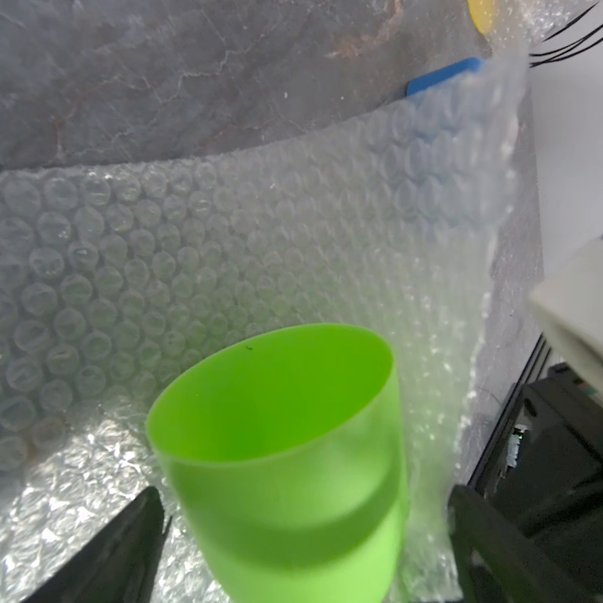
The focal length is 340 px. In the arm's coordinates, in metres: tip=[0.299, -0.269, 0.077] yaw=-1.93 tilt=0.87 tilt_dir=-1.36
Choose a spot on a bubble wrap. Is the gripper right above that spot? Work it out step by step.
Bubble wrap: pixel (27, 296)
Where the gripper would land: (193, 427)
Gap right in the image ≈ -0.053 m
Gap up in the image ≈ 0.054 m
Image right, in the arm's axes = (cos(yaw), sin(yaw)) = (cos(-1.93), sin(-1.93)) = (-0.352, -0.936)
Image up, in the arm's axes = (-sin(yaw), cos(yaw)) = (0.936, -0.352)
Move = gap right × image right + gap up × image up = -0.053 × (-0.352, -0.936) + 0.054 × (0.936, -0.352) = (0.069, 0.031) m
Target = tip + move = (0.299, -0.269) + (0.069, 0.031) = (0.368, -0.238) m
Length of the move = √(0.069² + 0.031²) = 0.076 m
Lined up (within 0.02 m)? 0.076 ≥ 0.02, so no
